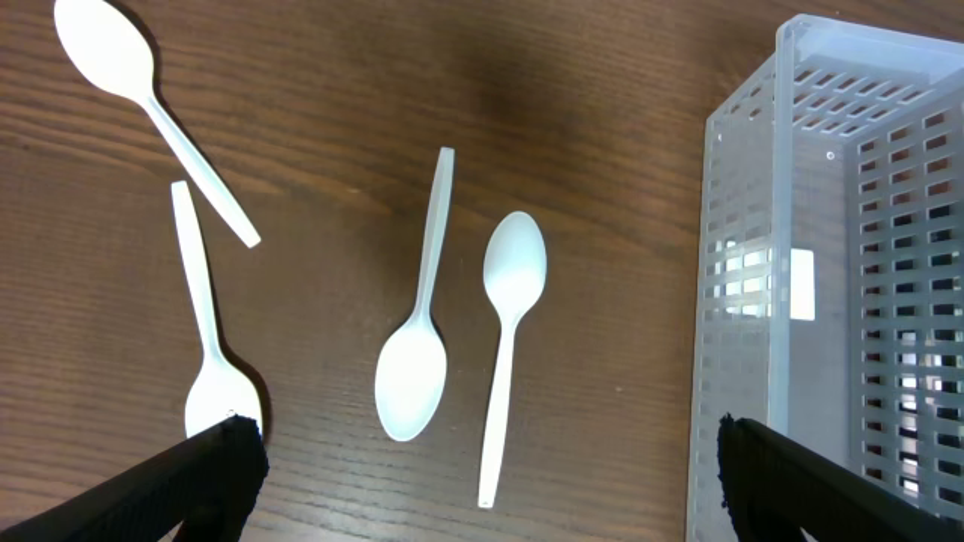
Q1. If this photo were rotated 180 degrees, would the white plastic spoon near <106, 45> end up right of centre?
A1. yes

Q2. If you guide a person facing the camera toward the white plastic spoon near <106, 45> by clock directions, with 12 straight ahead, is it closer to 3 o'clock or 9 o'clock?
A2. 3 o'clock

